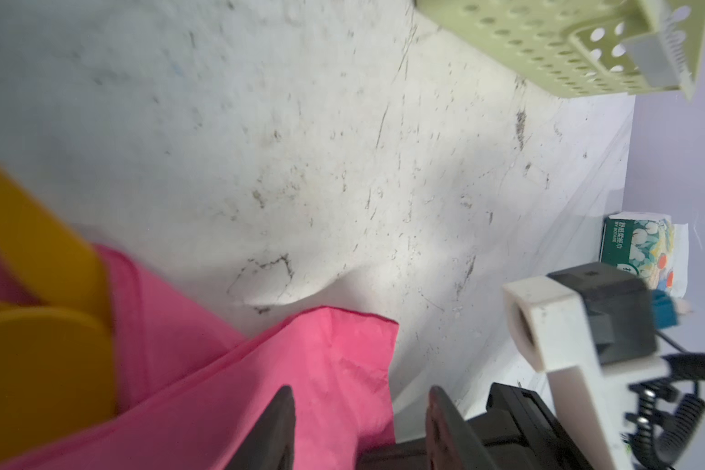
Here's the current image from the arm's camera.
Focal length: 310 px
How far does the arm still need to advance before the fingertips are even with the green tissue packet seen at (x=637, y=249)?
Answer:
The approach-axis offset between the TCP and the green tissue packet seen at (x=637, y=249) is 26.5 cm.
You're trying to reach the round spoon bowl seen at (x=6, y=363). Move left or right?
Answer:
Measured against the claw, the round spoon bowl seen at (x=6, y=363) lies left.
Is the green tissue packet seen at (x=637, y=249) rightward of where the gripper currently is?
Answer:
yes
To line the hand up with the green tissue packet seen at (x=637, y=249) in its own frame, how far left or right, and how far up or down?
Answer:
The in-plane displacement from the gripper axis to the green tissue packet seen at (x=637, y=249) amounts to 34.5 cm right and 10.3 cm down.
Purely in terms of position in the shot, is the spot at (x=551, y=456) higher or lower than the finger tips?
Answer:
In the shot, the spot at (x=551, y=456) appears lower than the finger tips.
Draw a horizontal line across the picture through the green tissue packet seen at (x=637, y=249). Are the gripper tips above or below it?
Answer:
The gripper tips appear below the green tissue packet seen at (x=637, y=249) in the picture.
